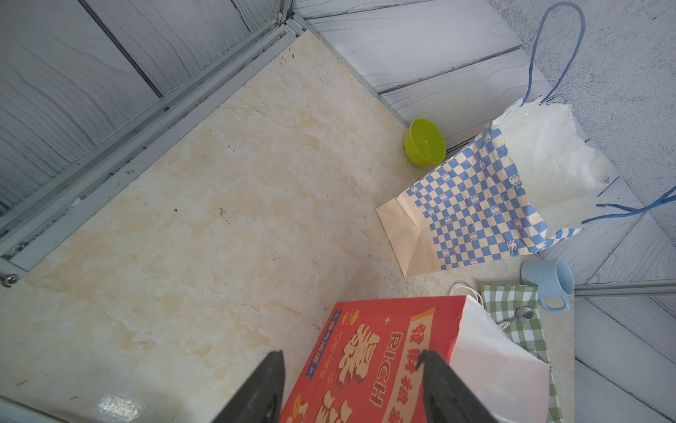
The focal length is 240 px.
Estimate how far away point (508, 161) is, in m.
0.266
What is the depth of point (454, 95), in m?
0.527
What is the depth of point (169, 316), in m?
0.304
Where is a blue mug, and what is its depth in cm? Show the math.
Location: (548, 274)
Opposite edges: (546, 260), (549, 312)
Apparent size = sqrt((549 - 546)^2 + (312 - 260)^2) = 52 px
Actual size ≈ 14.2 cm
Distance = focal length * actual size / apparent size = 240 * 14.2 / 52 = 65.5 cm
